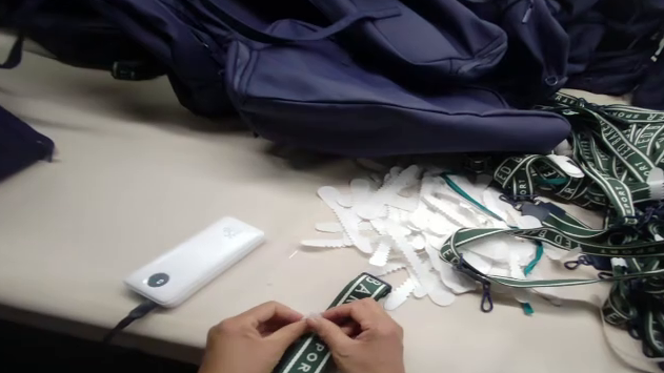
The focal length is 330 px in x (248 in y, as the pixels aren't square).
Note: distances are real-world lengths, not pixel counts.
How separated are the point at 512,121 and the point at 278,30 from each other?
1.261 ft

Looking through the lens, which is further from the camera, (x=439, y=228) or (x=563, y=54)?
(x=563, y=54)

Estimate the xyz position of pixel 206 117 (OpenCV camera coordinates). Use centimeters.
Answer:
(-21.9, -16.3, 69.0)

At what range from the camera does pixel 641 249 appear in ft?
1.18

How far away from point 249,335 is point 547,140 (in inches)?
21.94

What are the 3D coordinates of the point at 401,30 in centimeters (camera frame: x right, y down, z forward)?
(11.3, -31.7, 54.2)

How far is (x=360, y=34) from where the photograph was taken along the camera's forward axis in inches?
21.69

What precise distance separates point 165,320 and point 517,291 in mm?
423

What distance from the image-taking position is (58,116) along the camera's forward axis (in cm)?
67.0

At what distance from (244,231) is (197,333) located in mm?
161

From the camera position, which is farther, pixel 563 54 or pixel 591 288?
pixel 563 54

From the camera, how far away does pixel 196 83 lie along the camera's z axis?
584 mm

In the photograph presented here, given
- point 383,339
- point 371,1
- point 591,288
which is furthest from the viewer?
point 371,1

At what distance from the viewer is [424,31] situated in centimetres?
55.0

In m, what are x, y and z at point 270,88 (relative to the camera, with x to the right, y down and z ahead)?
(-0.069, -0.155, 0.449)

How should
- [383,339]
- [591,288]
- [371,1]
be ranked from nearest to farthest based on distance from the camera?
1. [383,339]
2. [591,288]
3. [371,1]

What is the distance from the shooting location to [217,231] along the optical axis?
0.45 meters

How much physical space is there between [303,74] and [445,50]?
25.7 centimetres

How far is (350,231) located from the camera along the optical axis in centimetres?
48.1

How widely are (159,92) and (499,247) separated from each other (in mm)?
734

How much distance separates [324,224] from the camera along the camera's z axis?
1.612ft

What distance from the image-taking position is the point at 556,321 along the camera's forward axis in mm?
362
